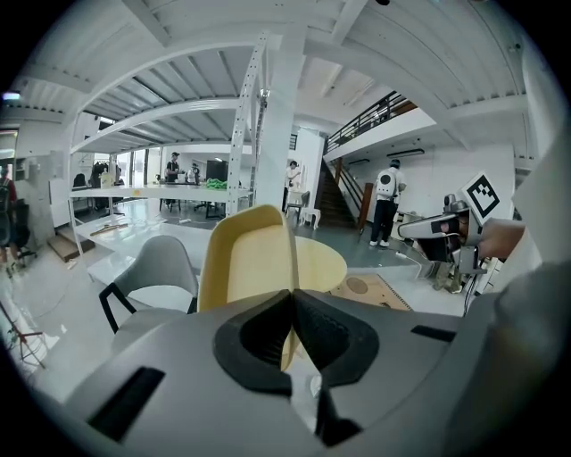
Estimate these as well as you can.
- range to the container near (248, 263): 16 centimetres.
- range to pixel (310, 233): 270 centimetres.
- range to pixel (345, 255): 183 centimetres.
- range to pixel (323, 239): 242 centimetres.
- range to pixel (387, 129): 227 centimetres.
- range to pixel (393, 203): 226 centimetres.
